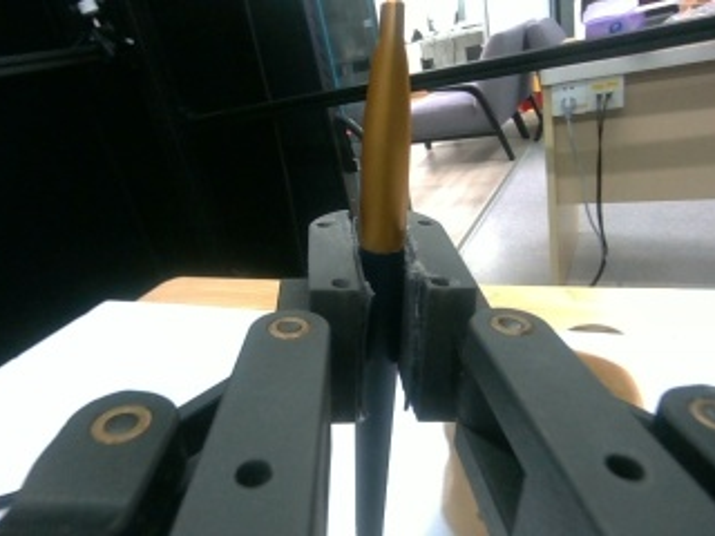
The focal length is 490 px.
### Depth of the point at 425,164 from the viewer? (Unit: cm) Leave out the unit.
365.9

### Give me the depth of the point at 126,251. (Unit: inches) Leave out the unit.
55.1

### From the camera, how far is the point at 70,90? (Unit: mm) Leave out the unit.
1235

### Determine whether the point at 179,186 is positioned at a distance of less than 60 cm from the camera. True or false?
false

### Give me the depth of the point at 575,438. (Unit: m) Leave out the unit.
0.054

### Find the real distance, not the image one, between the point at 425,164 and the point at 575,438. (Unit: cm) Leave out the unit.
372.3

